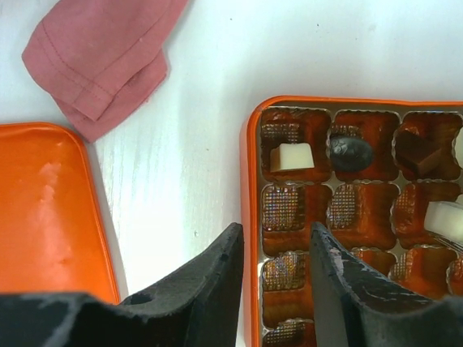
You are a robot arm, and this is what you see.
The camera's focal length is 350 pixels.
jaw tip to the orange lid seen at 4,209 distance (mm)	179
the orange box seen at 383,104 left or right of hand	right
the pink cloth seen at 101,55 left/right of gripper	left
